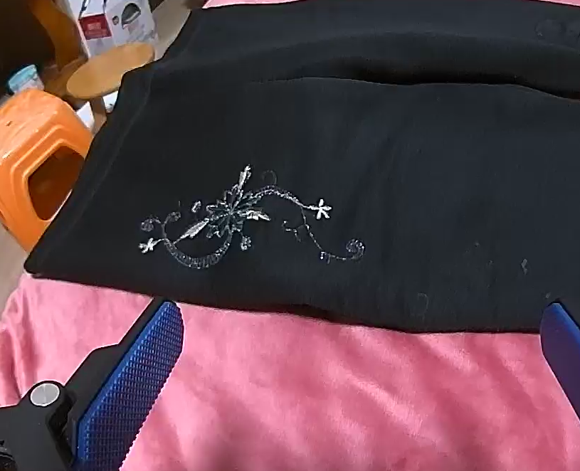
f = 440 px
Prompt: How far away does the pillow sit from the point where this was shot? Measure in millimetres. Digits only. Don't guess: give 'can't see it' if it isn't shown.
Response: can't see it

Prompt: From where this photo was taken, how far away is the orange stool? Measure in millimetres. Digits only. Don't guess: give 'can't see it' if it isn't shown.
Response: 788

